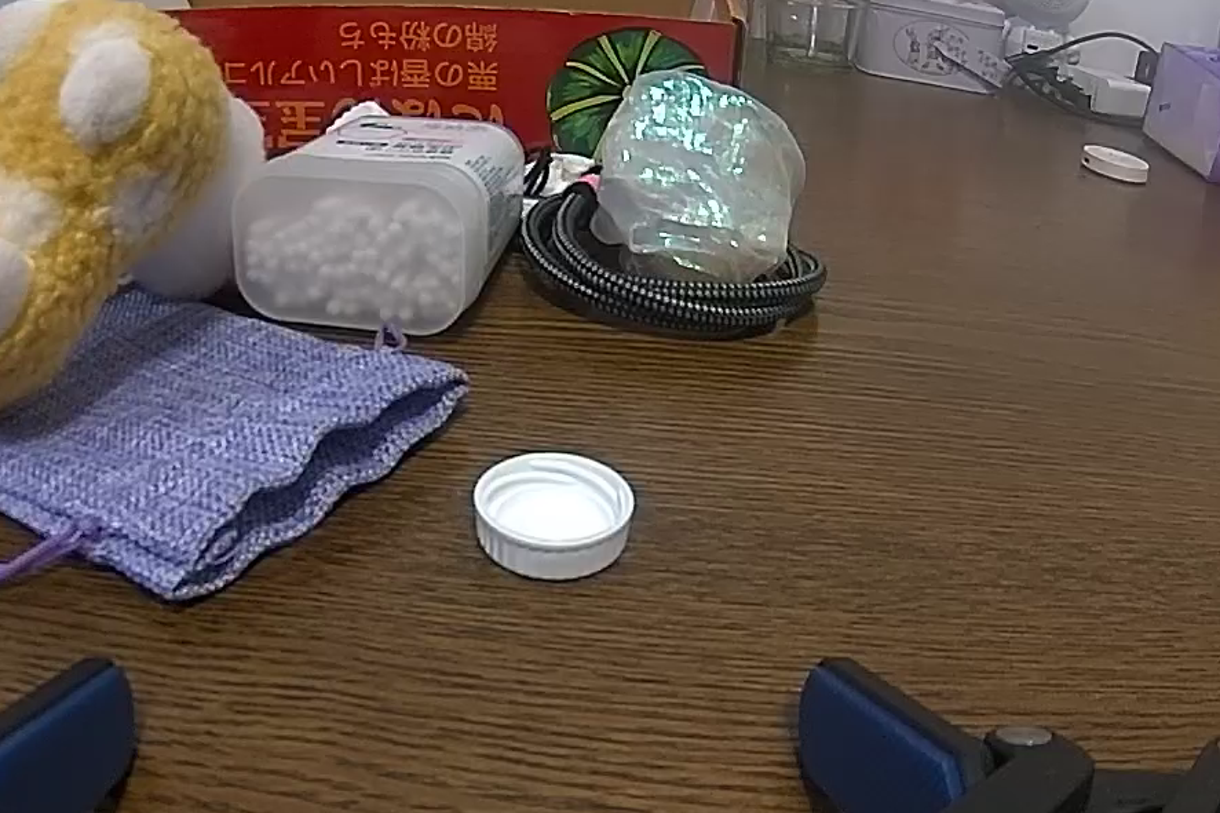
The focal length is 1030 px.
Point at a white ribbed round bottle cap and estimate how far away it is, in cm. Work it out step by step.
Pixel: (548, 514)
Edges: (475, 516), (632, 516)
Apparent size = 632 − 475 = 157 px
Real size ≈ 3.0 cm
Depth = focal length × real size ÷ apparent size = 1030 × 3.0 ÷ 157 = 19.7 cm
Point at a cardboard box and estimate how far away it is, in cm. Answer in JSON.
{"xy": [533, 47], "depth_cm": 35.1}
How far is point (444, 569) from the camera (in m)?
0.19
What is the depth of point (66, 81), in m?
0.20
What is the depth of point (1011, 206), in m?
0.41
